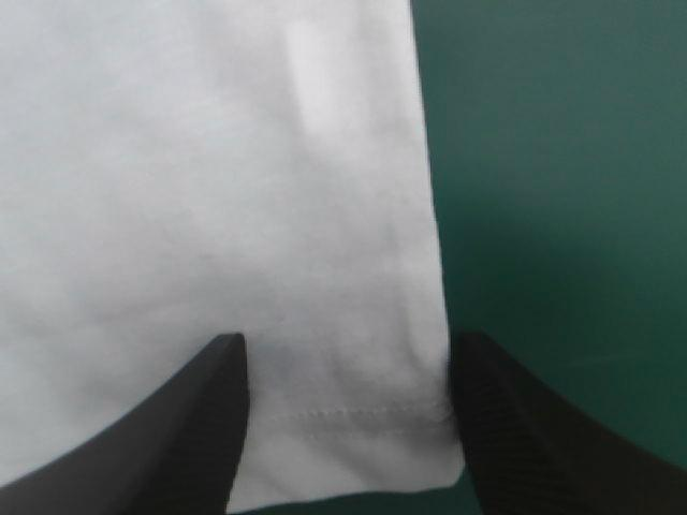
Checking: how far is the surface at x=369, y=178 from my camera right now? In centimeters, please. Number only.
11.0
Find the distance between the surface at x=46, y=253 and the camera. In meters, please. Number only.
0.119
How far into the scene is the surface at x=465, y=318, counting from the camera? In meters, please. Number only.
0.119
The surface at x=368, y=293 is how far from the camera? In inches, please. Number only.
4.7
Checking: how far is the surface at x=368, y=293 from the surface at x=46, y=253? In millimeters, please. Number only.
72
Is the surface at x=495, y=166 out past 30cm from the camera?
No
